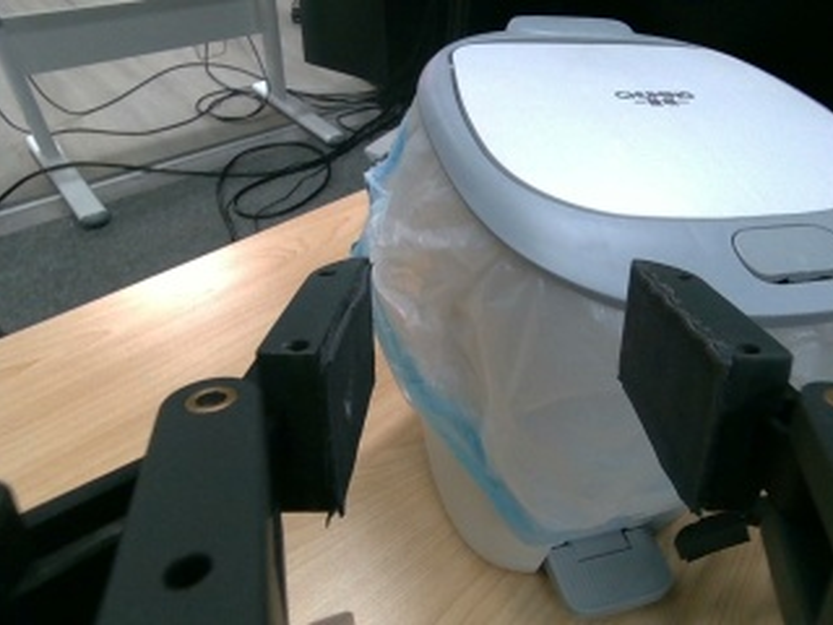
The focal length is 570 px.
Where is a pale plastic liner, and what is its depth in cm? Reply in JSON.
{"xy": [498, 339], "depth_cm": 19.7}
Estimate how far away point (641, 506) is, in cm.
23.3
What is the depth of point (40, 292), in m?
1.298
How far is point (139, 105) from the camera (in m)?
1.942
